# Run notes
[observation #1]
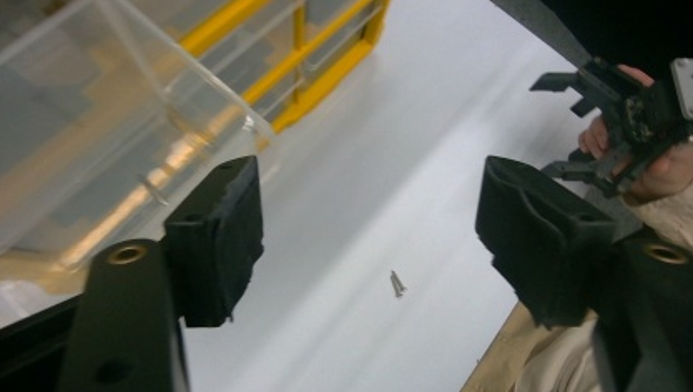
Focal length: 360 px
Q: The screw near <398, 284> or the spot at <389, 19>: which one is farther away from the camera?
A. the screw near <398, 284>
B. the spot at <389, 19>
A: B
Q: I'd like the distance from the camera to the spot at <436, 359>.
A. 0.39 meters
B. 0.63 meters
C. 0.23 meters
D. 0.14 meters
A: A
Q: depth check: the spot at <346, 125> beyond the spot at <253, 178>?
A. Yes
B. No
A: A
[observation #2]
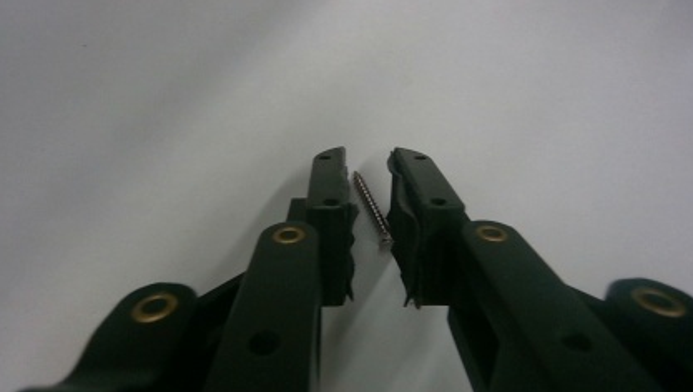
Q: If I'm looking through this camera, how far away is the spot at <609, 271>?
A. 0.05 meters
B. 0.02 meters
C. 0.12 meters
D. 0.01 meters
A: C
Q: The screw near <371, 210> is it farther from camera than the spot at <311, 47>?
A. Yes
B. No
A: B
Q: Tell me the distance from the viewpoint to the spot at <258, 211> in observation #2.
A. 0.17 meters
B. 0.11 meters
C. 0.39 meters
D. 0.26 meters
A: B
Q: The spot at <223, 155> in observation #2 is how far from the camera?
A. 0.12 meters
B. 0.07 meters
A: A
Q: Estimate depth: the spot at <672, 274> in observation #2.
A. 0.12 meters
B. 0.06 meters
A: A
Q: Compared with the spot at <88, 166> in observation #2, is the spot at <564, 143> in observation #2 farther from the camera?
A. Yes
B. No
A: A
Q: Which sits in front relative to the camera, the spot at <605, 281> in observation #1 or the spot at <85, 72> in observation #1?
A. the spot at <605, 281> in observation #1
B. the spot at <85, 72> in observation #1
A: A
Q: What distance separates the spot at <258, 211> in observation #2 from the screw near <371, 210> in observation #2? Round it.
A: 0.03 meters.
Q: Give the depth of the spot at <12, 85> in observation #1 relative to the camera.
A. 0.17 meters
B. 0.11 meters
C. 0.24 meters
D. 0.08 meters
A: B
